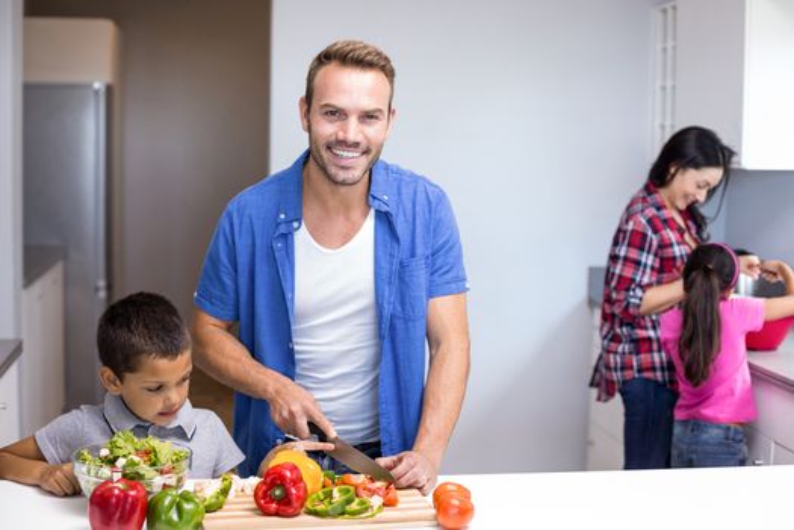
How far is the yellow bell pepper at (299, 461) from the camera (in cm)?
183.9
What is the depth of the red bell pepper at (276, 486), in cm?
175.6
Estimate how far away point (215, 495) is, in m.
1.775
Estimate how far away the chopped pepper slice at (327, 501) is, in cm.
177.7
